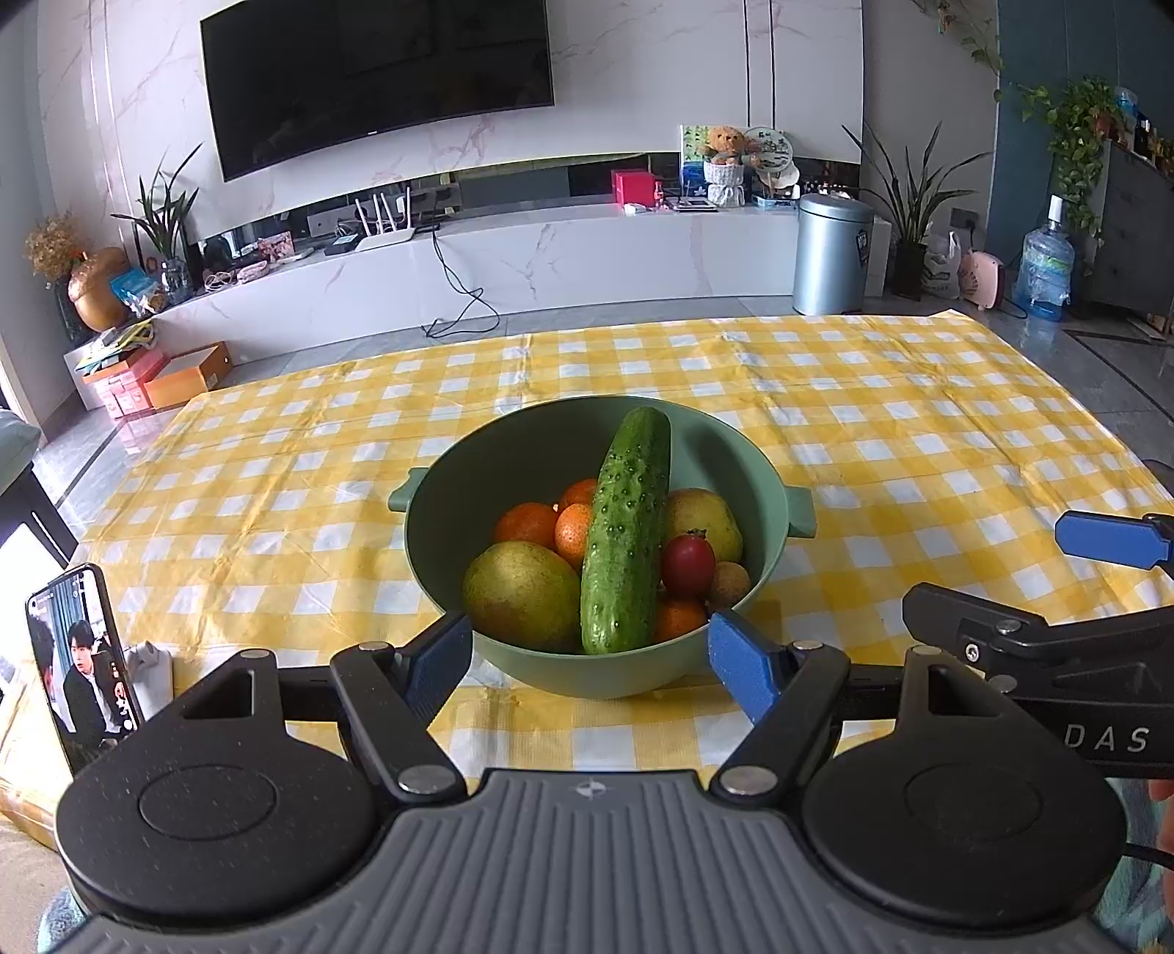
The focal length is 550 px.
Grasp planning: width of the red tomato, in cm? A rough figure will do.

3 cm

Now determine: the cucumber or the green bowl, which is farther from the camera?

The green bowl

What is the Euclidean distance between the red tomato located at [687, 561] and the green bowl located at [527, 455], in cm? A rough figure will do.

14 cm

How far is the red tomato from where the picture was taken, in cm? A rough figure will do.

26 cm

